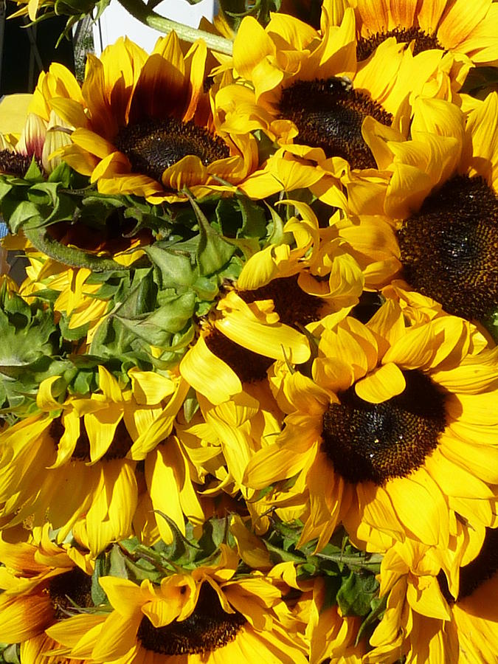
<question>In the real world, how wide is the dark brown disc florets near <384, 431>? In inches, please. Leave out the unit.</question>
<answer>2.2</answer>
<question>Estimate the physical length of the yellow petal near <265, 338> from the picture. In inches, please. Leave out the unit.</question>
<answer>1.8</answer>
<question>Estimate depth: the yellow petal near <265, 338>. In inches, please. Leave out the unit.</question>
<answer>20.9</answer>
